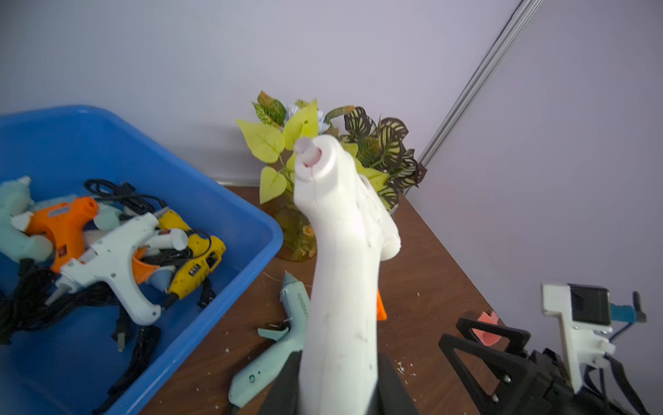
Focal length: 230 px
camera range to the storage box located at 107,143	39.7 cm
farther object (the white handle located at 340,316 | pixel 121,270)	Pixel 121,270
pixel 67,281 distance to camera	26.3 cm
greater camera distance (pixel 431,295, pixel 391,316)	Pixel 431,295
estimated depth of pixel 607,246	46.6 cm
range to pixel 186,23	35.2 cm
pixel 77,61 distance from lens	33.9 cm
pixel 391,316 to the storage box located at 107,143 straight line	59.7 cm
